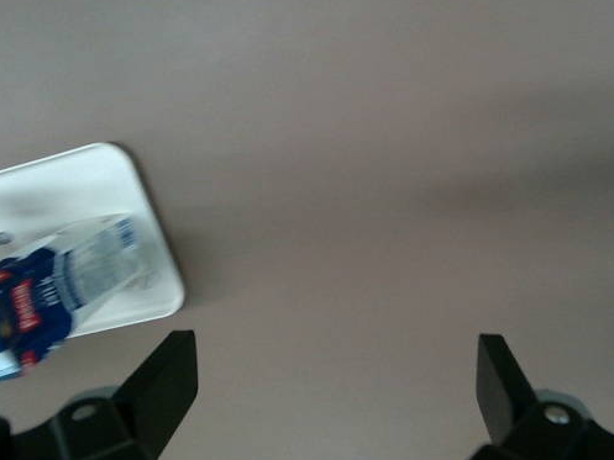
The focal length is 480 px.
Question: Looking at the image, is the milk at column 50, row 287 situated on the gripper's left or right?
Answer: Left, I think.

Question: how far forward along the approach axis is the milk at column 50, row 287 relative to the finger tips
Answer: 25.1 centimetres ahead.

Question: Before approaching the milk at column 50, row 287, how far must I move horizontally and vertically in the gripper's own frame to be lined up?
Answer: Move the gripper 27.3 centimetres to the left and 7.2 centimetres down.

